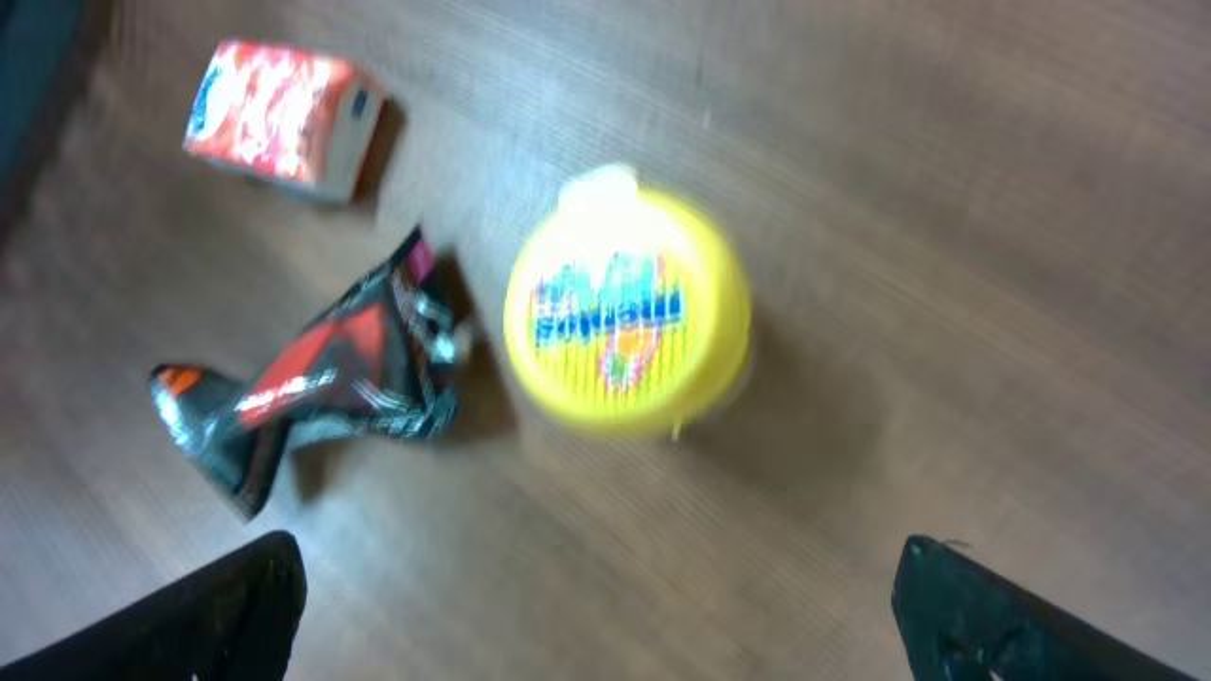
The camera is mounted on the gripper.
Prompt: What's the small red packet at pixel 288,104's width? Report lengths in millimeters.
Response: 72 millimeters, roughly.

